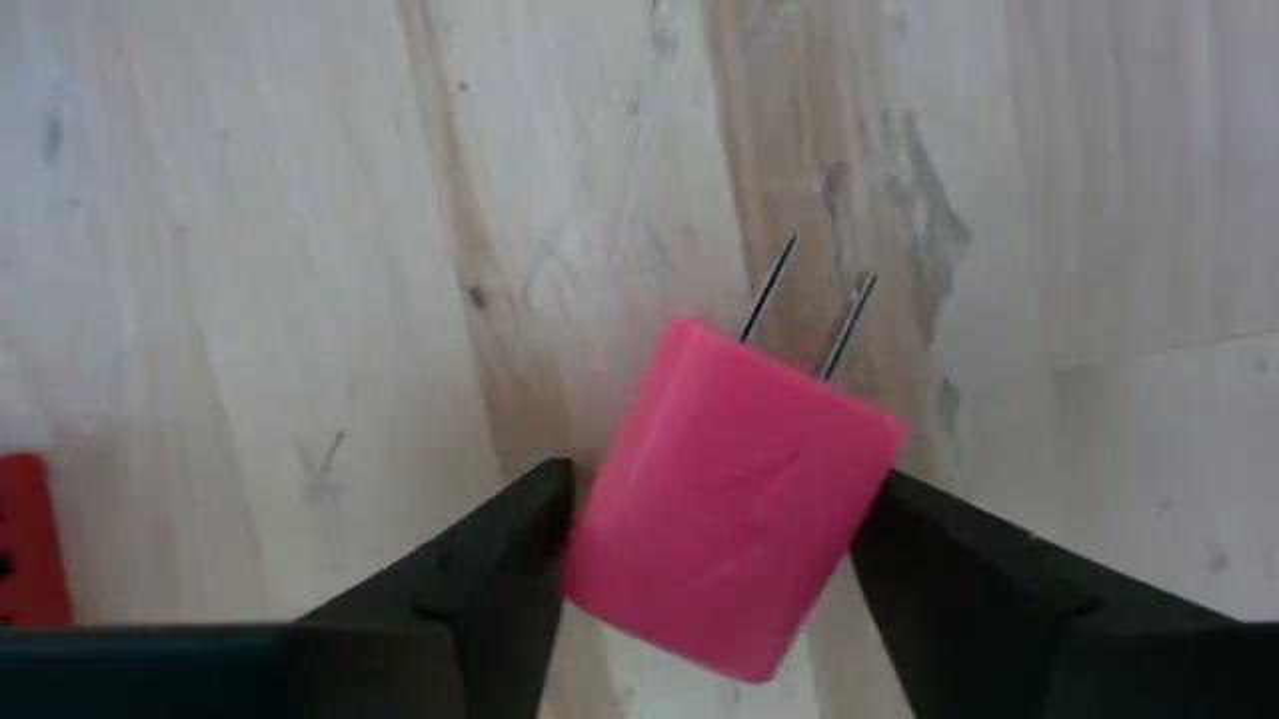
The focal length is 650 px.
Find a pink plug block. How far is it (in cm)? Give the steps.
Location: (748, 462)
Endpoints: (660, 645), (792, 369)
Size in the image = sqrt((792 - 660)^2 + (645 - 369)^2) = 306 px
Physical size: about 4.2 cm
Distance = focal length * physical size / size in the image = 650 * 4.2 / 306 = 8.9 cm
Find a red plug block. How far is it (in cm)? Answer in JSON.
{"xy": [32, 578], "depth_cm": 11.2}
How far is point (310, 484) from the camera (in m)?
0.11
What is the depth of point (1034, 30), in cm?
10.1
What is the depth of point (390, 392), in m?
0.11
